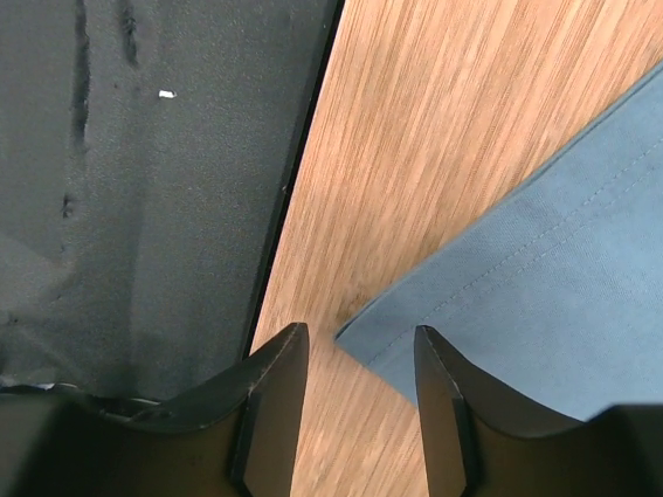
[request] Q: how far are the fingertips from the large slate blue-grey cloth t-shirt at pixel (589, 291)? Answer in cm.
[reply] 8.3
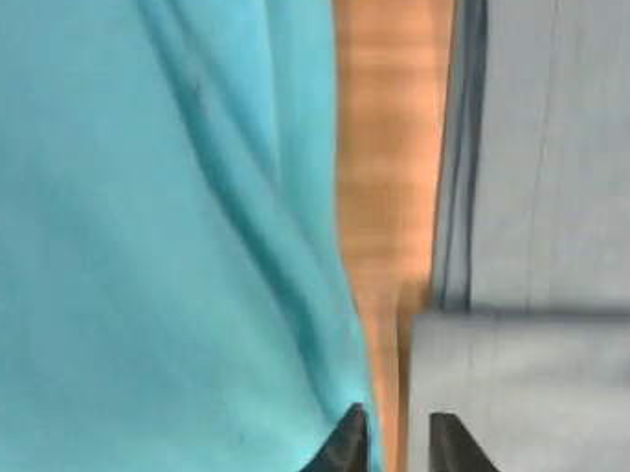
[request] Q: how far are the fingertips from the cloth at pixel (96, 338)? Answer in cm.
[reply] 6.4
